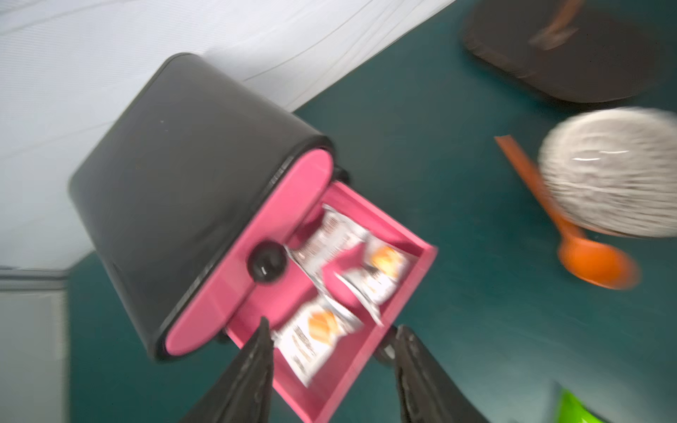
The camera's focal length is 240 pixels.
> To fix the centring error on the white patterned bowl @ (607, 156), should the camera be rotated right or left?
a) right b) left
a
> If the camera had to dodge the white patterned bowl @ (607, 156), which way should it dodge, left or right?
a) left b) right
a
